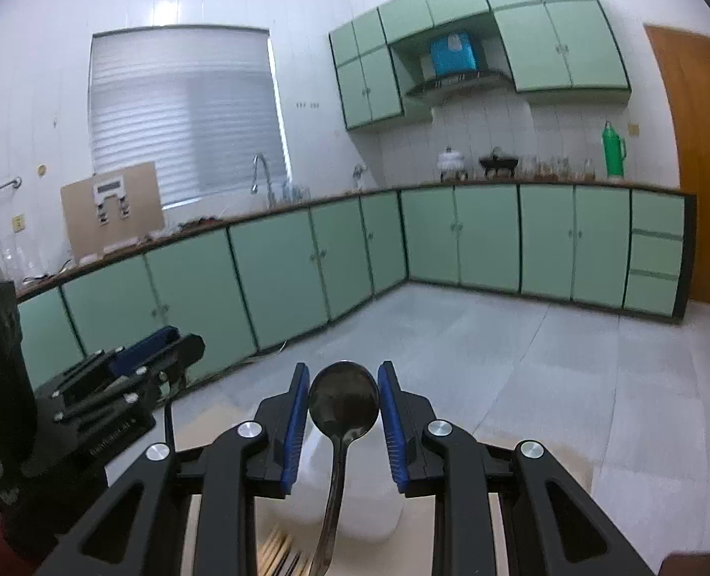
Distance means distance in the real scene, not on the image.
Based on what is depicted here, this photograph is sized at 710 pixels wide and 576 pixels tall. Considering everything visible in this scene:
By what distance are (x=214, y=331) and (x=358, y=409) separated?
4.772 feet

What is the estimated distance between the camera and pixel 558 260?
1.550m

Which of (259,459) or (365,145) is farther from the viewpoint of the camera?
(365,145)

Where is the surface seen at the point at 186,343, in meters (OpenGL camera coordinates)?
(-0.101, -0.033, -0.165)

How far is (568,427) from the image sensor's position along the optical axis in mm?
793

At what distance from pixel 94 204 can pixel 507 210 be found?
226.6 cm

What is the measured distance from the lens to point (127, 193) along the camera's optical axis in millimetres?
1156

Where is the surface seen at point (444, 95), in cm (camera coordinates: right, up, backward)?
(68.9, 145.2, -194.2)

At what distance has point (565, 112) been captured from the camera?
1.544 m

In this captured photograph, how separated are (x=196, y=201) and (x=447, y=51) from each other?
2.058 meters

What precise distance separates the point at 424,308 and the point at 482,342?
554mm

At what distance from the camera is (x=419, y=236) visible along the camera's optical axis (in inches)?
88.66

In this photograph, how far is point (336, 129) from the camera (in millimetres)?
2409

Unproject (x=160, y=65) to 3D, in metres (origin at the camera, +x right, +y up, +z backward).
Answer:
(-1.243, 1.459, -1.309)

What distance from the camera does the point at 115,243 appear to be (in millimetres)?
1146

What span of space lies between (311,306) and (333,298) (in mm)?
168

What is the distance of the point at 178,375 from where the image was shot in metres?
0.146

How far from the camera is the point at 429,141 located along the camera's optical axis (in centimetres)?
243.1

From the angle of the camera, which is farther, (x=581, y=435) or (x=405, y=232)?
(x=405, y=232)

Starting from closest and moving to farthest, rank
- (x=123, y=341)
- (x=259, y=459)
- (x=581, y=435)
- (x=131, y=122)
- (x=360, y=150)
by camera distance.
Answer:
1. (x=259, y=459)
2. (x=581, y=435)
3. (x=123, y=341)
4. (x=131, y=122)
5. (x=360, y=150)

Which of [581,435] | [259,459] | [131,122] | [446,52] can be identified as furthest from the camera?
[446,52]

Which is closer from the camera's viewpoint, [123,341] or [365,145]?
[123,341]

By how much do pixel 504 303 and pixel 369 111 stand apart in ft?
5.895
